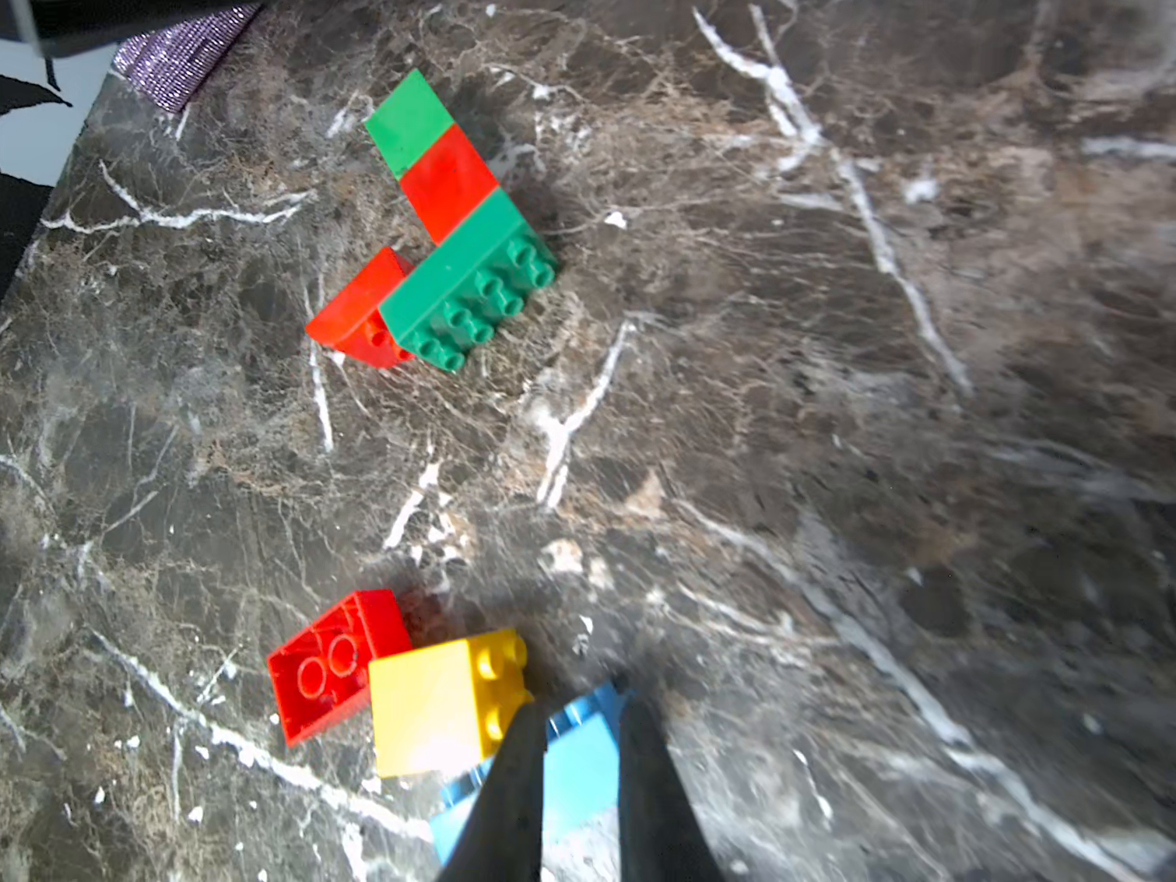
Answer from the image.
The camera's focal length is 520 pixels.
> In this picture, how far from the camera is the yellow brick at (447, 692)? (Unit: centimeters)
16.2 centimeters
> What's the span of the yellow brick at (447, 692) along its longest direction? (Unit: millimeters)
51 millimeters
